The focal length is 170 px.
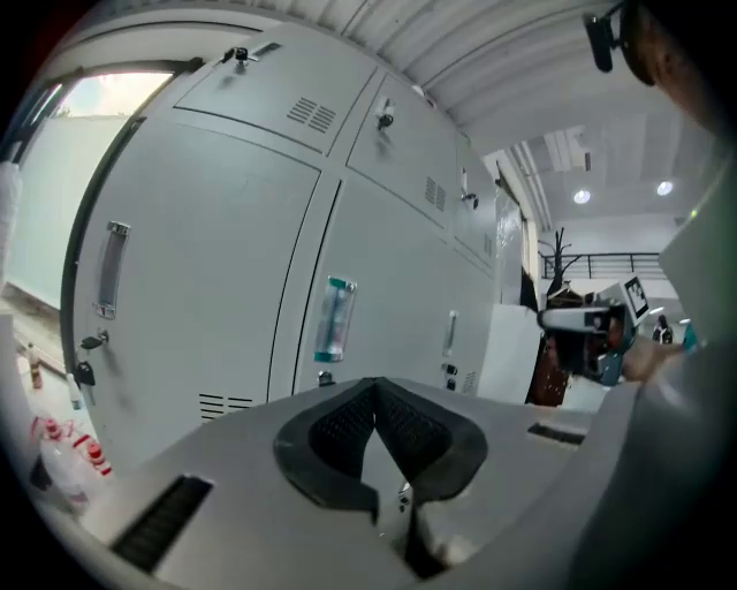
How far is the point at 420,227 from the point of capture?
319 mm

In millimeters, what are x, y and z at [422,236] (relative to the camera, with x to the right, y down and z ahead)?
(101, -109, 320)

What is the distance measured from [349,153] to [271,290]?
0.240 meters

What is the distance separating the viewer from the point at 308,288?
211mm

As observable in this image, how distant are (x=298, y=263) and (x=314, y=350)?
0.115 metres

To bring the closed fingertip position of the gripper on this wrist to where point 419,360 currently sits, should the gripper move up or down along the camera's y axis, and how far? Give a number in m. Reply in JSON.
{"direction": "down", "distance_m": 0.080}

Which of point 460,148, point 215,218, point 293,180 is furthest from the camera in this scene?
point 460,148

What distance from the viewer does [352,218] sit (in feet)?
0.791

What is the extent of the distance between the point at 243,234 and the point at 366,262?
16.6 cm

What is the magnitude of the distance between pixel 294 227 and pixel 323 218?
0.135 ft

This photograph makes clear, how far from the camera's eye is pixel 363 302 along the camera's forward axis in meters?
0.254

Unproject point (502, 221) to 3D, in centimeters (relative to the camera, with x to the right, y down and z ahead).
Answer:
(59.0, -31.7, 63.2)

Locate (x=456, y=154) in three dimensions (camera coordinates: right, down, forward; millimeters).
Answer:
(263, -421, 414)

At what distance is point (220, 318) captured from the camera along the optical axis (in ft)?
0.513

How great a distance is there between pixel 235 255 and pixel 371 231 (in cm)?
18.7

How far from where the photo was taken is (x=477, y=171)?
0.490 metres

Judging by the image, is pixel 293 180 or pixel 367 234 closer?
pixel 293 180

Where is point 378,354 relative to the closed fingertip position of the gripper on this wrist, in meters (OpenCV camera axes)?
(0.005, 0.046, 0.161)

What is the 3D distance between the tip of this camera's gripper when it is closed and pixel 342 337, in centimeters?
13.6

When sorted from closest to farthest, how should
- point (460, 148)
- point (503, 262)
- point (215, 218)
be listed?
point (215, 218), point (460, 148), point (503, 262)

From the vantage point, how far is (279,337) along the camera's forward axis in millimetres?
192

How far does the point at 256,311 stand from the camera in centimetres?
17.8

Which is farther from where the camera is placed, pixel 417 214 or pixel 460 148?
pixel 460 148

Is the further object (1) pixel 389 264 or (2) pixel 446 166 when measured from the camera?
(2) pixel 446 166

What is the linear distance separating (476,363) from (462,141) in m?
0.747

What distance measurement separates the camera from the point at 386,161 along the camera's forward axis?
10.73 inches

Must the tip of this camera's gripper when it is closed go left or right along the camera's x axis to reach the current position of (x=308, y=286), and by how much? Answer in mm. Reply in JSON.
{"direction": "left", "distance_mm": 86}
